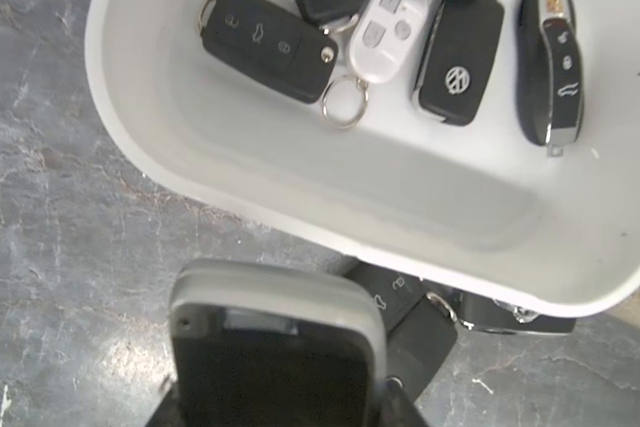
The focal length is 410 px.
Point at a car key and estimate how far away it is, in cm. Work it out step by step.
Position in the image: (255, 37)
Edge pixels: (249, 76), (283, 9)
Size in pixels = sqrt((283 - 249)^2 + (76 - 9)^2) = 75 px
Actual size ≈ 3.4 cm
Distance from the camera = focal length * actual size / size in pixels = 410 * 3.4 / 75 = 18.6 cm
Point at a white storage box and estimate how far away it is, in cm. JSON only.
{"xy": [452, 204], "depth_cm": 22.8}
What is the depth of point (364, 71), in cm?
20.7
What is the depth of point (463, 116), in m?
0.209
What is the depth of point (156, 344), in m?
0.216
